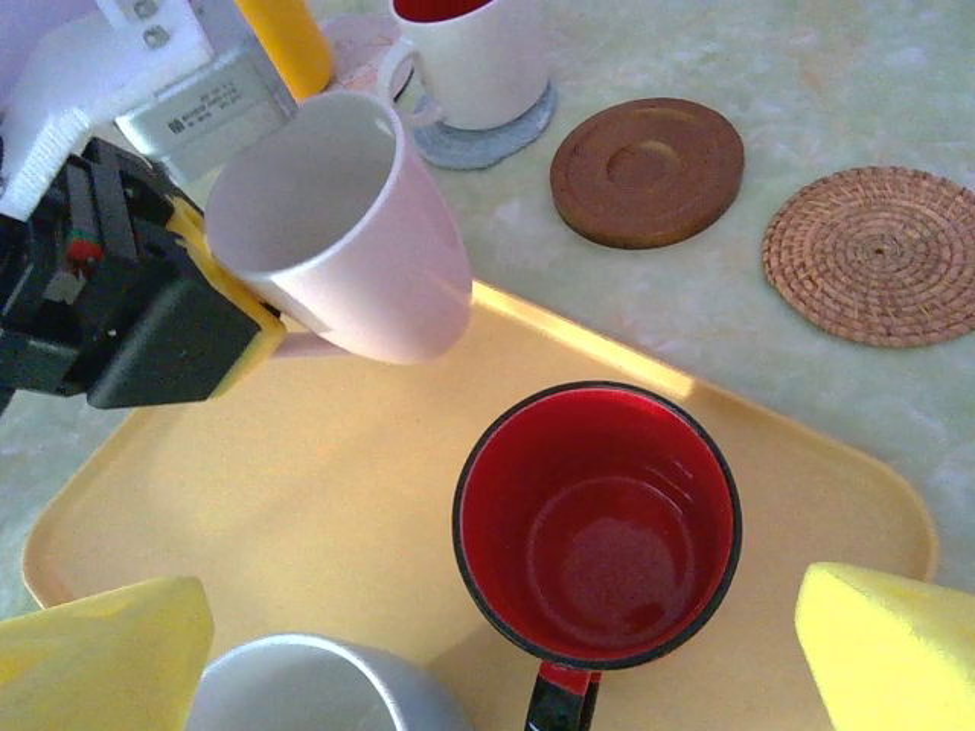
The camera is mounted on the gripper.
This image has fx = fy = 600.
Q: My fingers need to get to the woven coaster at (869, 250). Left or right, up or down, forward or back, by how much each? Answer in m.
A: 0.184 metres to the right, 0.003 metres up, 0.217 metres forward
Q: How far in front of the tool tip does the red mug at (597, 510) sit along the gripper's pointing direction, ignoring sideways offset? Answer in m.
A: ~0.140 metres
Q: Along the approach vector, what's the offset from the TCP to the tray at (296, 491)? Answer in m.
A: ~0.186 metres
Q: Measure the gap from the fingertips to the brown wooden coaster at (648, 171). Answer in m.
A: ~0.307 metres
Q: Which way is the tray from the fingertips, left or right, and how far? Answer in m.
A: 0.105 metres to the left
Q: right shift needed to reach the red mug at (597, 510)? Return a boolean.
A: True
